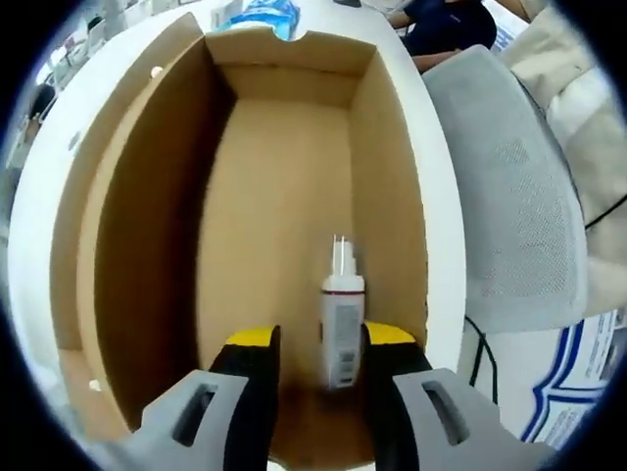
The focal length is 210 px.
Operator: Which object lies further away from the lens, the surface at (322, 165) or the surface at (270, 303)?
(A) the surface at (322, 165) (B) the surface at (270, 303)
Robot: A
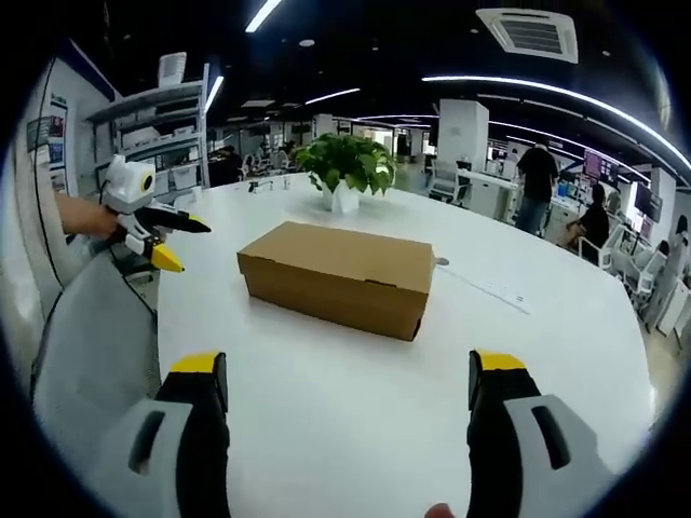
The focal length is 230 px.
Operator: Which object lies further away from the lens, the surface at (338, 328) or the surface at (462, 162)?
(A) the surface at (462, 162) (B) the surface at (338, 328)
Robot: A
